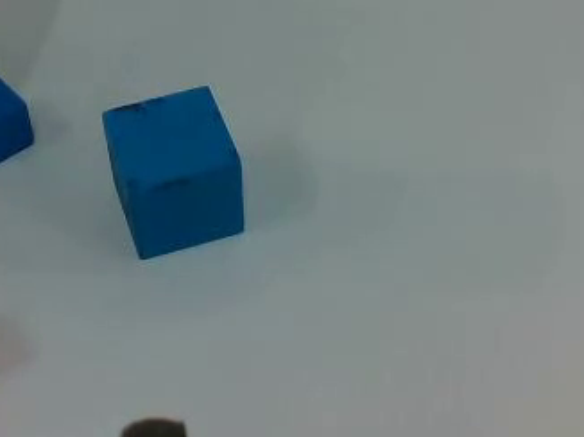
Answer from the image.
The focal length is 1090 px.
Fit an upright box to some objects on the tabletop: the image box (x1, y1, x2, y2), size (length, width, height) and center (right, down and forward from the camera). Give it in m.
- blue cube: [102, 86, 244, 260]; [0.052, 0.048, 0.051]; [-0.053, -0.017, 0.482] m

